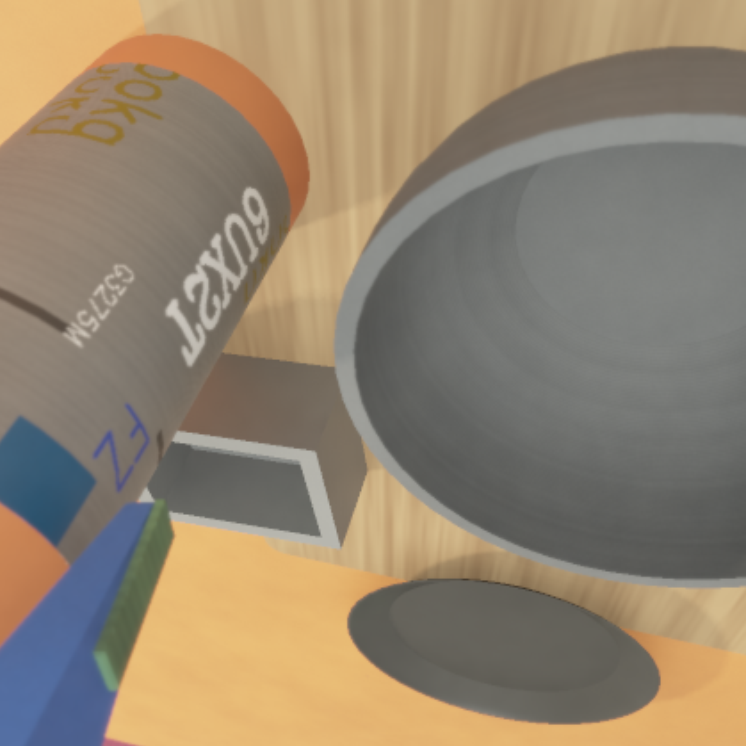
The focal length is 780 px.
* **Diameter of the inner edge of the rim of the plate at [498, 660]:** 0.147 meters
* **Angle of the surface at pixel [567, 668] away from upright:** 90°
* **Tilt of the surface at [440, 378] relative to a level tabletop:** 71°
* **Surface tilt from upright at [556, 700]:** 64°
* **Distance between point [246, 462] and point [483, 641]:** 0.160 meters
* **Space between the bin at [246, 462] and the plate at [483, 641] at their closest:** 0.059 meters
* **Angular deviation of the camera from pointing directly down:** 50°
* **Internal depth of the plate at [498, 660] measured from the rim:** 0.010 meters
